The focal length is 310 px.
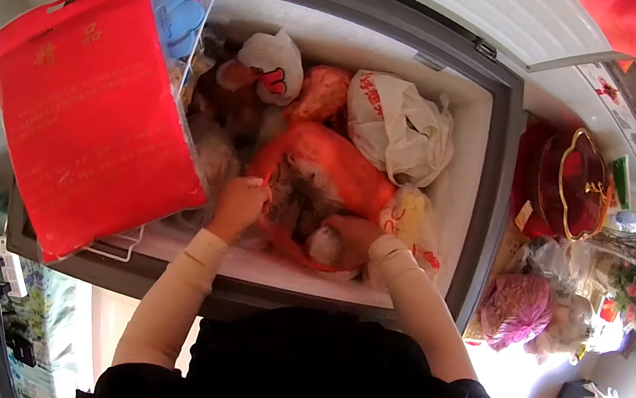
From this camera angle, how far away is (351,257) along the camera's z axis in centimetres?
51.0

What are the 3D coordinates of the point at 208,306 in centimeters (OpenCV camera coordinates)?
(-15.4, 15.2, 40.0)

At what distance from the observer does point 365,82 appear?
0.54m

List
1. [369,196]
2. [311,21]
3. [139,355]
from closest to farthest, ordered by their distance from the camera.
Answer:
[139,355]
[311,21]
[369,196]

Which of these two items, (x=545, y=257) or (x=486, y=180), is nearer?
(x=486, y=180)

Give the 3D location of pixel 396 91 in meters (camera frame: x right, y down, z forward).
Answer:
(0.142, -0.190, 0.514)

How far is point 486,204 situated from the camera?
0.48 m

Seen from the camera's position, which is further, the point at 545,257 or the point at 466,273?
the point at 545,257

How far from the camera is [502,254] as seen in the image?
700mm

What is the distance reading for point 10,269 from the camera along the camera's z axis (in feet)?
1.84

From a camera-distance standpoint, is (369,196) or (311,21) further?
(369,196)

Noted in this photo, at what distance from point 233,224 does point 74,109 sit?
10.84 inches

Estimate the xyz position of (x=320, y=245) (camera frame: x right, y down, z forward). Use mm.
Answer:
(4, 81, 529)

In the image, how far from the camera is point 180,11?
377mm

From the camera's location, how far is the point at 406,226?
543 mm

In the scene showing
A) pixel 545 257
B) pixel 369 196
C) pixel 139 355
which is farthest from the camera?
pixel 545 257

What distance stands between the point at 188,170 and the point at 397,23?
1.286 ft

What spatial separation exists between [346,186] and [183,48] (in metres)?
0.36

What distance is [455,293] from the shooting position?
1.593ft

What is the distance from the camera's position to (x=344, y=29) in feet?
1.47

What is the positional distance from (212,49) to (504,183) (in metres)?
0.59

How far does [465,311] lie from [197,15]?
2.188 feet

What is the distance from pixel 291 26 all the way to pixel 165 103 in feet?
0.85
